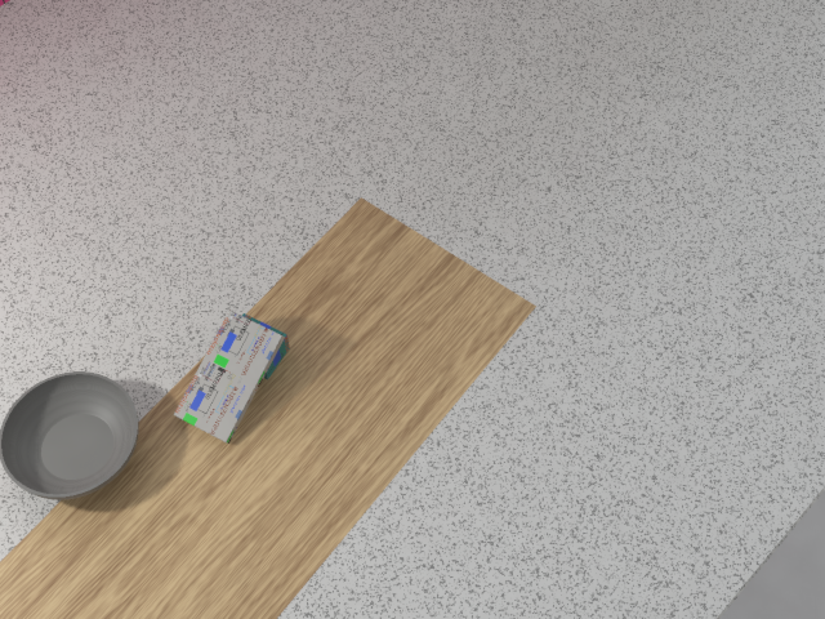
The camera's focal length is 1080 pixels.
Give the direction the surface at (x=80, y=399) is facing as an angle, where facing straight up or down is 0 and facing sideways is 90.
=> approx. 35°
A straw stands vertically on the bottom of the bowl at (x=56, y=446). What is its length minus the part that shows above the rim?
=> approx. 3 cm
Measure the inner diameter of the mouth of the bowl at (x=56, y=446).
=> approx. 11 cm
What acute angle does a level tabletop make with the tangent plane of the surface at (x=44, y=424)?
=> approx. 27°
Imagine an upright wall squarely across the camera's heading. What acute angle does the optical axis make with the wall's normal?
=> approx. 58°
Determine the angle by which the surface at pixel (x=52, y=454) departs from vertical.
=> approx. 90°
